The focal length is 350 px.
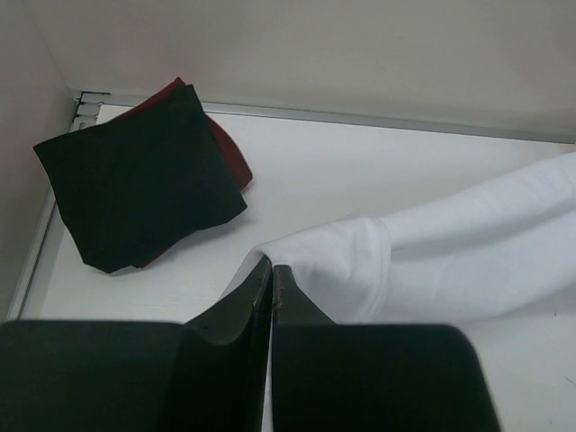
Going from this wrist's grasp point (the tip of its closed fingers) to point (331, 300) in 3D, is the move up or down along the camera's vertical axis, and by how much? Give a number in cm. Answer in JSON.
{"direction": "down", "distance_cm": 2.1}

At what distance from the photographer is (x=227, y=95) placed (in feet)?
2.102

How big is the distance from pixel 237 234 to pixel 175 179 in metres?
0.125

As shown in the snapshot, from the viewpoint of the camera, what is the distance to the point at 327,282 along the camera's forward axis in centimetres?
15.7

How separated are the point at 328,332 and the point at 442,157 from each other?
701 mm

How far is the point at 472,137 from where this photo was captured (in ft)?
2.291

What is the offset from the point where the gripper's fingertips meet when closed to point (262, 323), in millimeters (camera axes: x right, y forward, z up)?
(0, -72, -6)

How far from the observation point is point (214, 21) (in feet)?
1.675

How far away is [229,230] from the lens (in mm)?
531

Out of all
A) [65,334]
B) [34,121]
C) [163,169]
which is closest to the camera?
[65,334]

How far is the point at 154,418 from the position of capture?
2.9cm

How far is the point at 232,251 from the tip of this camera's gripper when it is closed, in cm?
37.7

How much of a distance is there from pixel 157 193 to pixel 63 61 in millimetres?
315

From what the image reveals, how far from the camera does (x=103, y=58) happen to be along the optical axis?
0.562 m

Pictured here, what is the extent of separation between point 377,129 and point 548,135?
15.15 inches

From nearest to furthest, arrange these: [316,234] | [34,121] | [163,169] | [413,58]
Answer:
1. [316,234]
2. [163,169]
3. [34,121]
4. [413,58]

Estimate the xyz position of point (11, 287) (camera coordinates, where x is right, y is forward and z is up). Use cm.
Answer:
(-36.1, 45.6, -8.9)

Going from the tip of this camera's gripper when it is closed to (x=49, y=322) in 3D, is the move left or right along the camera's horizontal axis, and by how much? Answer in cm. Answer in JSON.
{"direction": "left", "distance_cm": 1.7}

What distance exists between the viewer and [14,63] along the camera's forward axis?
461 mm

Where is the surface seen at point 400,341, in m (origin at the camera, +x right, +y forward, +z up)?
(0.011, 0.033, -0.011)

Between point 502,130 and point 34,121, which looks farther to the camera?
point 502,130

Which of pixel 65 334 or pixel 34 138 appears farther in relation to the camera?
pixel 34 138

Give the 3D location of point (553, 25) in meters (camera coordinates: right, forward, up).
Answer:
(0.401, 0.529, 0.292)

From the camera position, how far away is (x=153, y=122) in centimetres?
46.9

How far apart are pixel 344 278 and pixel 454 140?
632mm

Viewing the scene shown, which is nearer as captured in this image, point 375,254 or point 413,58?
point 375,254

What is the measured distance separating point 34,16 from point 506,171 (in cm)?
81.8
